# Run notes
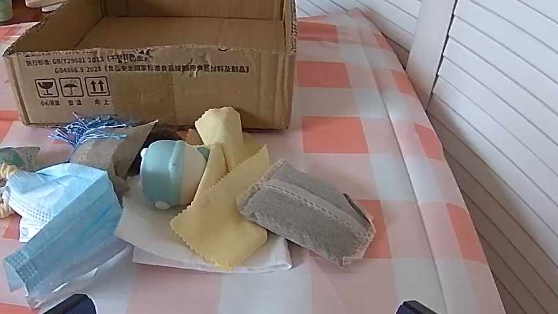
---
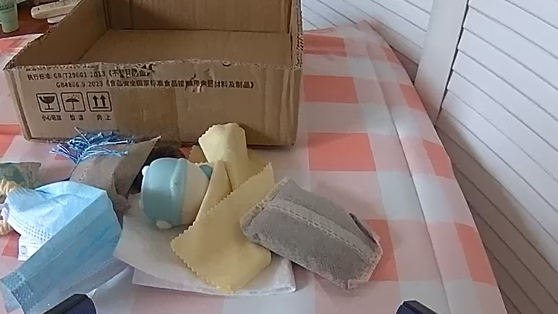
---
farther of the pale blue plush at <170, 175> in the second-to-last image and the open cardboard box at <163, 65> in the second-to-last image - The open cardboard box
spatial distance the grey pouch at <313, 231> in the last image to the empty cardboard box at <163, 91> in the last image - 16.2 cm
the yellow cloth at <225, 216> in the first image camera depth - 30.7 cm
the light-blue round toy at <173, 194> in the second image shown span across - 4.0 cm
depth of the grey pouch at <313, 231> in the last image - 29.2 cm
